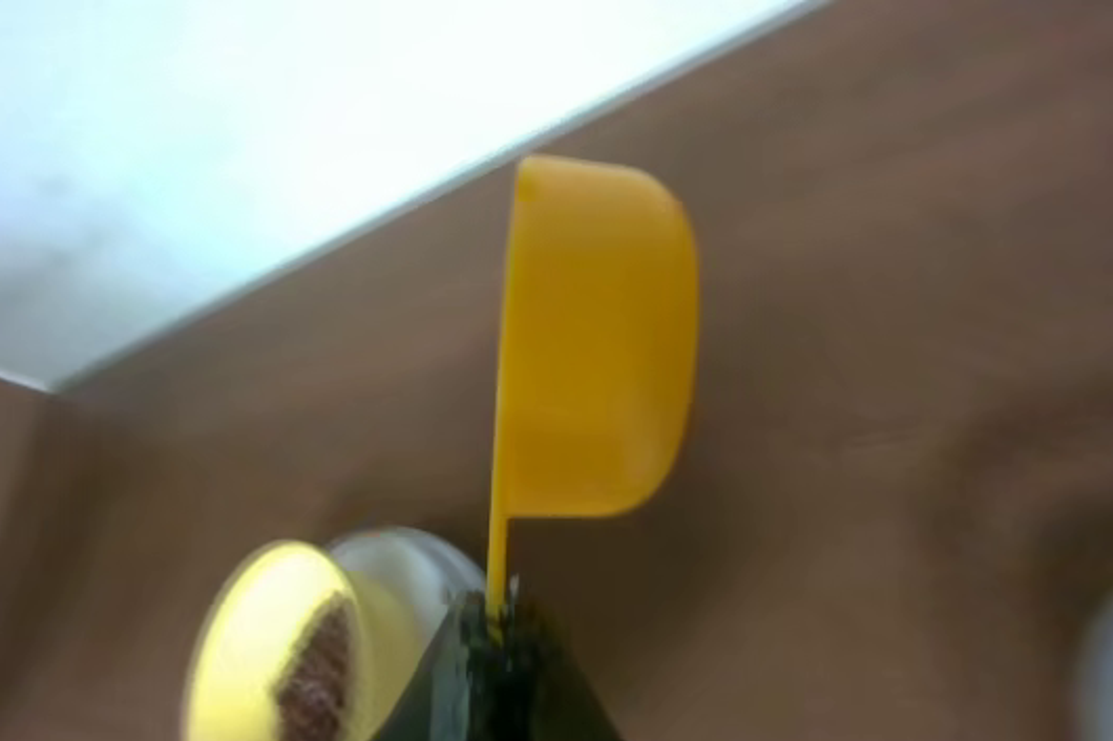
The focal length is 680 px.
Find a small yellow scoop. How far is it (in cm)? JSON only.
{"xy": [601, 255], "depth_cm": 10.0}
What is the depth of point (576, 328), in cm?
9.6
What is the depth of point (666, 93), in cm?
38.8
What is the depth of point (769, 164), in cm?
32.4
